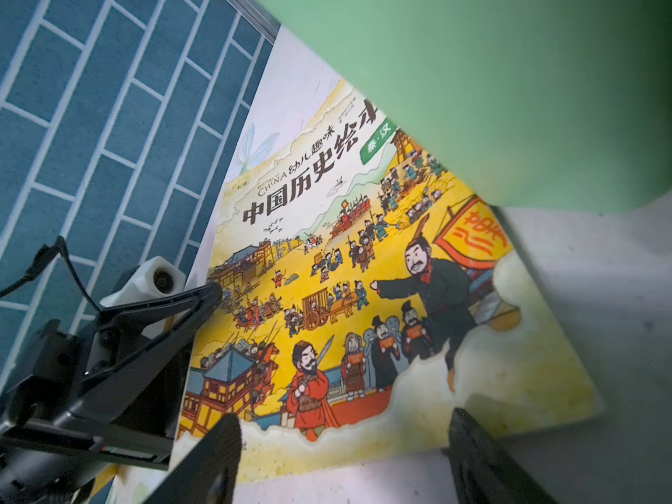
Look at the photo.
range the yellow book at (366, 305) to the spot at (537, 361): 6.9 cm
the yellow book at (366, 305) minus the spot at (549, 211) depth: 3.6 cm
distance between the spot at (549, 211) and the spot at (177, 82): 45.9 cm
the spot at (537, 361) depth estimate: 8.5 cm
the spot at (177, 82) vs the spot at (622, 300) closest: the spot at (622, 300)
